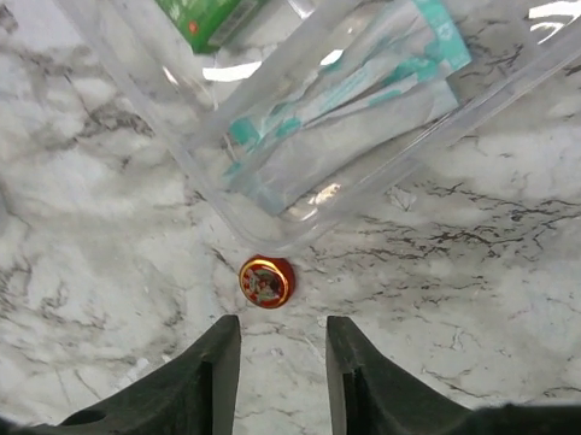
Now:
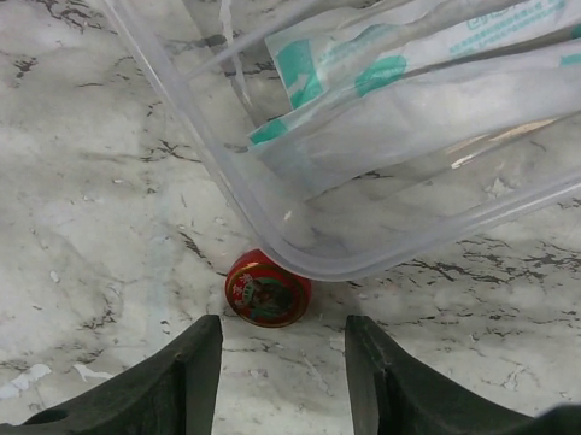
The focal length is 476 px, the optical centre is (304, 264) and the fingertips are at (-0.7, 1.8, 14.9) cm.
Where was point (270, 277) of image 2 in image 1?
[263, 270]
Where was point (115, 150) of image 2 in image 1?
[172, 201]
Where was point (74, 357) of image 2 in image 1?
[161, 350]
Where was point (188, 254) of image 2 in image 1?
[219, 264]
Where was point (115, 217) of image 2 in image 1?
[176, 244]
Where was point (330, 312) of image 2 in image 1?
[312, 296]
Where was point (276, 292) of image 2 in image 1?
[269, 280]
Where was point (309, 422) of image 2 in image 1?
[319, 394]
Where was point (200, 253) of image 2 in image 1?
[226, 262]
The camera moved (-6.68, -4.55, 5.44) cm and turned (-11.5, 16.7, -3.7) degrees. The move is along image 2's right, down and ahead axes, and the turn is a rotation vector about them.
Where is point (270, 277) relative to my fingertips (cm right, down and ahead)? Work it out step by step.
Same point in image 1: (263, 270)
Lens distortion: small
Without the rotation = (263, 270) rotated by (11.5, -16.7, 3.7) degrees = (116, 162)
Shift in x = 116 - 270 = -154 px
Pixels from centre = 116 - 304 = -188 px
Depth = (focal length * move right - pixels from centre * move ahead) / shift = (476 * (-6.68) - (-188) * 5.44) / (-154) = (-3179.68 - (-1022.72)) / (-154) = -2156.96 / (-154) = 14.0 cm
Right of the camera = (x - centre x) * depth / focal length = (270 - 304) * 14.0 / 476 = -1.0 cm
Down from the camera = (y - centre y) * depth / focal length = (277 - 264) * 14.0 / 476 = 0.4 cm
Offset = (right, down, depth) - fingertips = (-1.0, 0.4, 14.0) - (-0.7, 1.8, 14.9) = (-0.3, -1.4, -0.9) cm
Between the fingers? maybe
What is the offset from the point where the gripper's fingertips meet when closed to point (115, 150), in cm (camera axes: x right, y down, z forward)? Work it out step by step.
Same point in image 1: (172, 201)
Lens distortion: small
Without the rotation = (172, 201) rotated by (11.5, -16.7, 3.7) degrees = (0, 67)
Shift in x = 0 - 115 = -115 px
Pixels from centre = 0 - 304 = -304 px
Depth = (focal length * move right - pixels from centre * move ahead) / shift = (476 * (-6.68) - (-304) * 5.44) / (-115) = (-3179.68 - (-1653.76)) / (-115) = -1525.92 / (-115) = 13.3 cm
Right of the camera = (x - centre x) * depth / focal length = (115 - 304) * 13.3 / 476 = -5.3 cm
Down from the camera = (y - centre y) * depth / focal length = (150 - 264) * 13.3 / 476 = -3.2 cm
Offset = (right, down, depth) - fingertips = (-5.3, -3.2, 13.3) - (-0.7, 1.8, 14.9) = (-4.6, -5.0, -1.6) cm
Between the fingers? no
